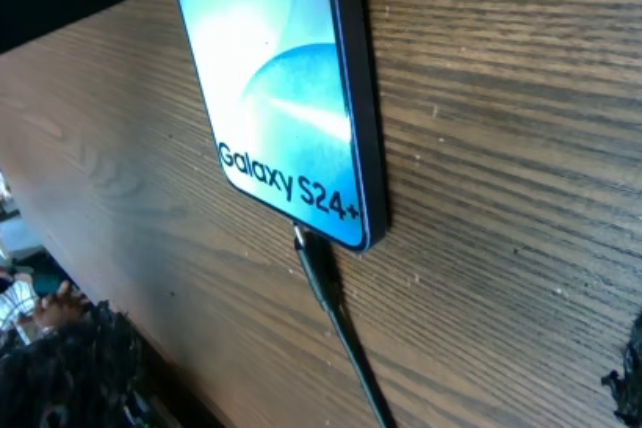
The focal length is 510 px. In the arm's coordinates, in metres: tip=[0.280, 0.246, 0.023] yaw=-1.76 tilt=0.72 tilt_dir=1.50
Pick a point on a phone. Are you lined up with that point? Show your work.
Phone: at (273, 14)
Where the gripper would land if lowered vertically: (484, 246)
Gap right in the image ≈ -0.060 m
Gap up in the image ≈ 0.046 m
Image right, in the arm's axes = (cos(yaw), sin(yaw)) = (cos(-1.76), sin(-1.76)) = (-0.188, -0.982)
Image up, in the arm's axes = (-sin(yaw), cos(yaw)) = (0.982, -0.188)
Move = gap right * image right + gap up * image up = -0.060 * (-0.188, -0.982) + 0.046 * (0.982, -0.188) = (0.056, 0.050) m
Target = tip + move = (0.280, 0.246) + (0.056, 0.050) = (0.336, 0.296) m
Distance to move = sqrt(0.056^2 + 0.050^2) = 0.075 m
Lined up (within 0.02 m)? 0.075 >= 0.02, so no
